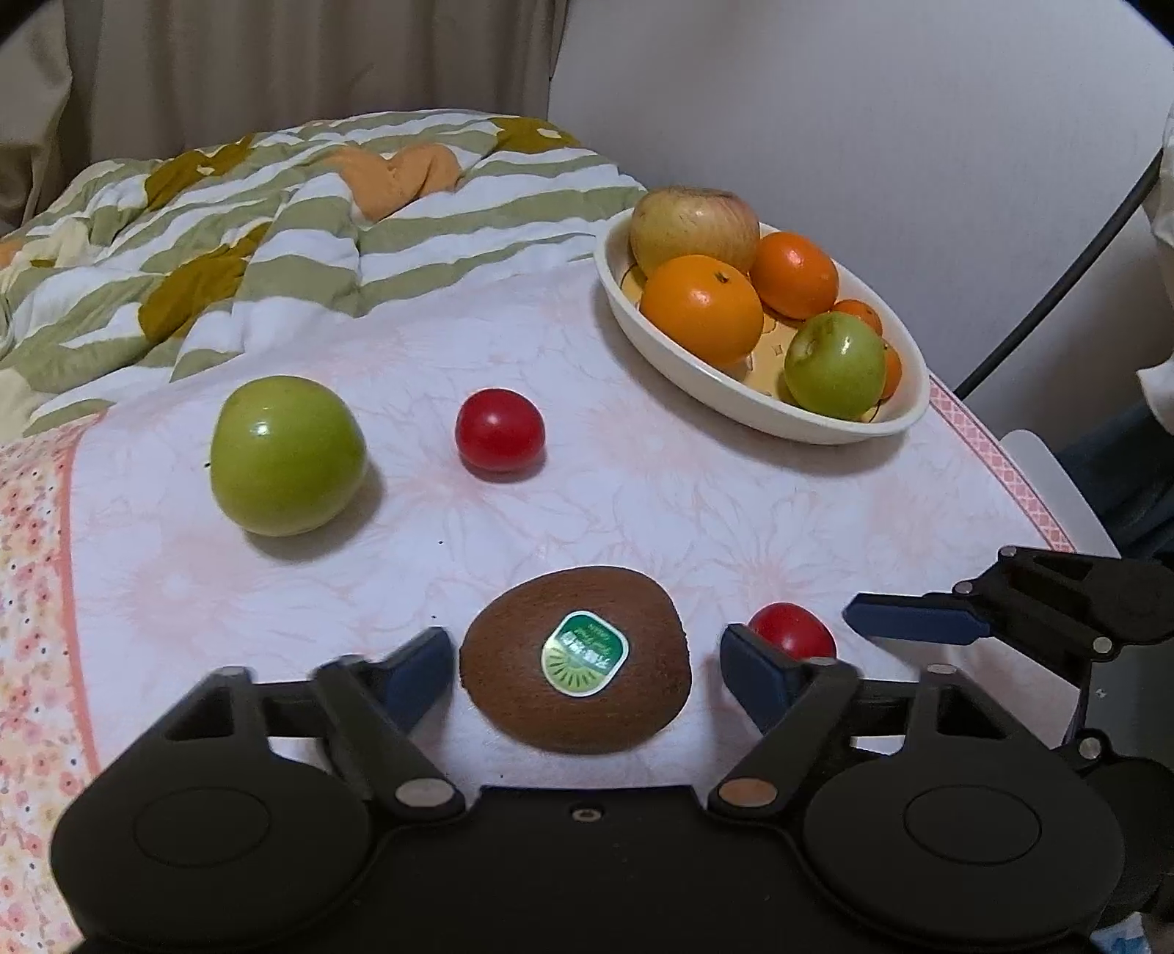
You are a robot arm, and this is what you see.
Q: Tell me how wide the brown kiwi near [577, 661] is. Tell me briefly.
A: 6.1 cm or so.
Q: Need to know the nearer one: the brown kiwi near [577, 661] or the striped quilt near [294, 221]. Tell me briefly.
A: Should be the brown kiwi.
Q: Which is further off, the loose green apple near [288, 456] or the white oval bowl near [830, 430]? Tell me briefly.
A: That's the white oval bowl.
